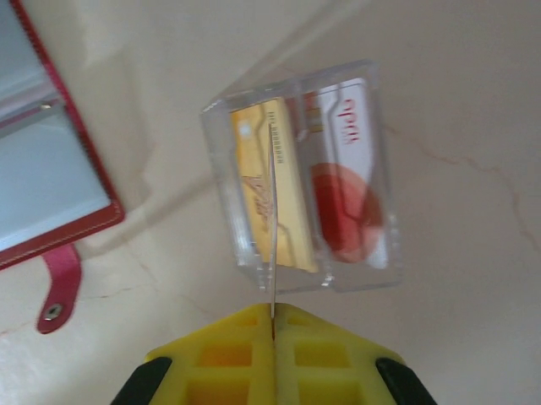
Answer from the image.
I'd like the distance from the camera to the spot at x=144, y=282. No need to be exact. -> Estimated at 22 centimetres.
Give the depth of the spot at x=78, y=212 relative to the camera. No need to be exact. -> 19 centimetres, roughly.
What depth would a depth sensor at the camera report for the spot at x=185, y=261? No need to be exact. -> Around 21 centimetres.
